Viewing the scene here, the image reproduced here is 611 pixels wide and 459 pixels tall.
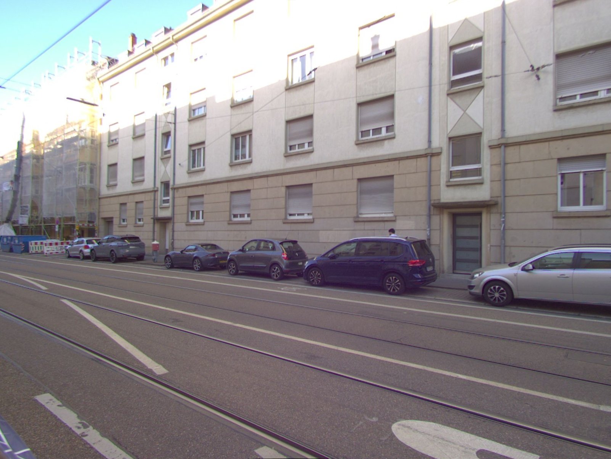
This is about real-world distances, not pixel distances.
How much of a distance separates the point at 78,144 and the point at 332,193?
2428 centimetres

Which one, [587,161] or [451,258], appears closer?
[587,161]

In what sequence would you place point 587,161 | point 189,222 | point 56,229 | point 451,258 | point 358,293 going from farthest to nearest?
1. point 56,229
2. point 189,222
3. point 451,258
4. point 587,161
5. point 358,293

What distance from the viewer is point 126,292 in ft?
31.6

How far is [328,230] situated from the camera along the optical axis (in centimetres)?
1733

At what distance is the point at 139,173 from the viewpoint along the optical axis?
2826 centimetres

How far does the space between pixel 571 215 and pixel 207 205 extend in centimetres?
1783

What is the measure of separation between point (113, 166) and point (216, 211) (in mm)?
14273

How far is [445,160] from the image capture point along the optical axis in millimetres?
14245

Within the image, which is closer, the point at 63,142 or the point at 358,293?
the point at 358,293

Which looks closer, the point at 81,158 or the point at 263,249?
the point at 263,249

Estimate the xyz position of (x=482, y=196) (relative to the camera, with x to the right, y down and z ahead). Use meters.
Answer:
(6.14, -1.10, 13.45)

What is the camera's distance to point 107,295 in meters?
9.13

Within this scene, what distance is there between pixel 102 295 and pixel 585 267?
36.5 ft

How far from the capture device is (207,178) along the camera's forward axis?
22.9 m

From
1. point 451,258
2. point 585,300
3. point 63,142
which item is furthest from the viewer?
point 63,142

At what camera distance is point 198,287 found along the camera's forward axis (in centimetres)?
1139

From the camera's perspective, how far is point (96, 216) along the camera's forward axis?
3162cm

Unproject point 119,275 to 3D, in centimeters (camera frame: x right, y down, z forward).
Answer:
(-723, 173, 1456)

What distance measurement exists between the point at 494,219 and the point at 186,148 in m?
18.6

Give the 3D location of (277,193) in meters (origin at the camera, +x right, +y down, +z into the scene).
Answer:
(-1.44, -1.78, 19.29)

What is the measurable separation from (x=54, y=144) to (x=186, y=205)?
18842 millimetres

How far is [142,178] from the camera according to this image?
91.7 feet
